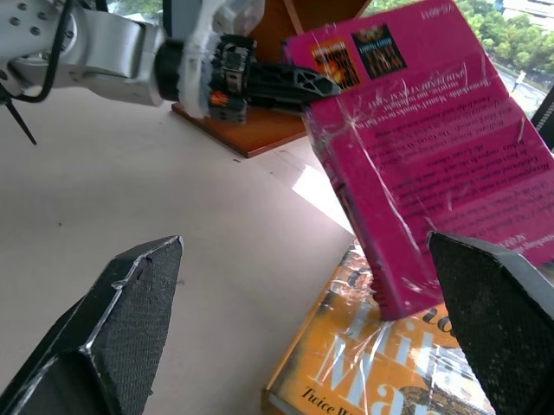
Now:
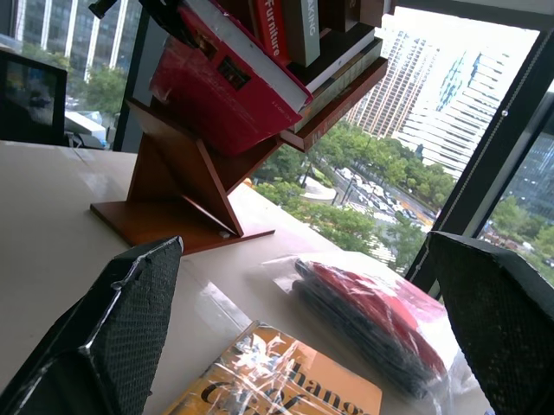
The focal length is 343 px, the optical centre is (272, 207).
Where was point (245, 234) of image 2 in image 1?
hidden
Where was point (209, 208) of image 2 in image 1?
hidden
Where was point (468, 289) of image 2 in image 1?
on the gripper
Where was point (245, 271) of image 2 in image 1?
hidden
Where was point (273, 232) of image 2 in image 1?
hidden
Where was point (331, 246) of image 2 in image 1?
hidden
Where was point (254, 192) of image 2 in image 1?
hidden
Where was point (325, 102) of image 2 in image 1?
out of view
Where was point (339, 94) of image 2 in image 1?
out of view
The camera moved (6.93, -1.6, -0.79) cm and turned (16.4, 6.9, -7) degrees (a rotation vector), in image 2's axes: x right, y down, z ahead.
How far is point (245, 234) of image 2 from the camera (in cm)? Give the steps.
Match in image 1: hidden, so can't triangulate
Depth by eye ≈ 56.9 cm
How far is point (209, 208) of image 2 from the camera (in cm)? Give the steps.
Match in image 1: hidden, so can't triangulate
Depth by eye ≈ 54.0 cm
